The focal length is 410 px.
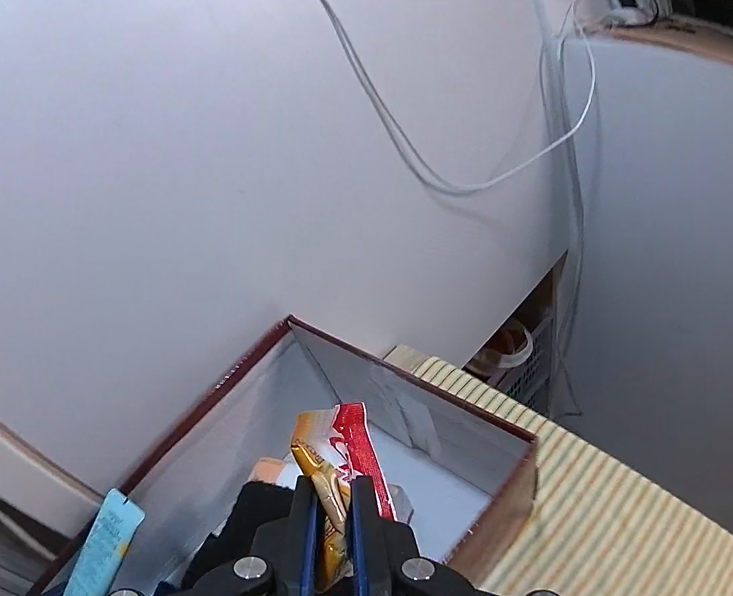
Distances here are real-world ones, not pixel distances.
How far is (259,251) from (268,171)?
5.1cm

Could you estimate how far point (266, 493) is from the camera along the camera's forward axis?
0.199 metres

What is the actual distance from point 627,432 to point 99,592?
0.834m

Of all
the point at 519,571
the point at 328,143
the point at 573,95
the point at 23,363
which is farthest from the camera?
the point at 573,95

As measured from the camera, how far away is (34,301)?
0.165 metres

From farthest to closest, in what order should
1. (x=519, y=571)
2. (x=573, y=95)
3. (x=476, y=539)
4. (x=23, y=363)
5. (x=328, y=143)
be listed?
1. (x=573, y=95)
2. (x=328, y=143)
3. (x=519, y=571)
4. (x=23, y=363)
5. (x=476, y=539)

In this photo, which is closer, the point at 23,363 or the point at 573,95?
the point at 23,363

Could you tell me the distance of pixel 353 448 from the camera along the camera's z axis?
0.130 m

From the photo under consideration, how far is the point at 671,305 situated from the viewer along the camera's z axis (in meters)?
0.463

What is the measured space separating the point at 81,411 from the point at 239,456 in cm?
11.8

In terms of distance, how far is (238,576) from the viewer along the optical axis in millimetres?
66

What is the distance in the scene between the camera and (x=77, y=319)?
0.185 meters

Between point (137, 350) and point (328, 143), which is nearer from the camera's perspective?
point (137, 350)

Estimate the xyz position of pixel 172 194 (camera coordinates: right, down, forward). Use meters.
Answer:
(-0.104, -0.061, 0.205)

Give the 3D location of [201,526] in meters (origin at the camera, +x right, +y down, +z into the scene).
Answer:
(-0.123, 0.168, 0.256)

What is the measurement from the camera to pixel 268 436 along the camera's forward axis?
284mm

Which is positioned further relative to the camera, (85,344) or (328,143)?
(328,143)

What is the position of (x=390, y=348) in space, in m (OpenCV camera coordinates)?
(0.021, 0.045, 0.366)

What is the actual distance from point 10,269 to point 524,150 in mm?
455

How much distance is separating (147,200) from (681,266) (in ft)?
1.867

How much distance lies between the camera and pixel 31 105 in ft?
0.449

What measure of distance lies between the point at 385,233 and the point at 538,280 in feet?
0.993

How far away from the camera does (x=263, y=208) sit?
0.245 meters
